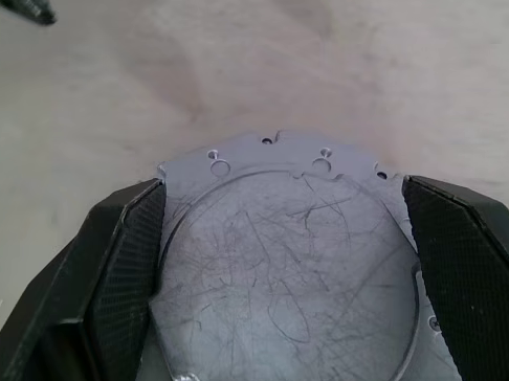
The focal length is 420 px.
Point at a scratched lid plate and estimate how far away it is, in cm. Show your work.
Pixel: (290, 305)
Endpoints: (160, 272), (417, 272)
Size in the image = 417 - 160 = 257 px
Actual size ~ 5.6 cm
Depth = focal length * actual size / size in the image = 420 * 5.6 / 257 = 9.2 cm
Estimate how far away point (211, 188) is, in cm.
10.4
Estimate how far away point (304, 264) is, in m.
0.090
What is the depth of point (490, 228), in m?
0.068
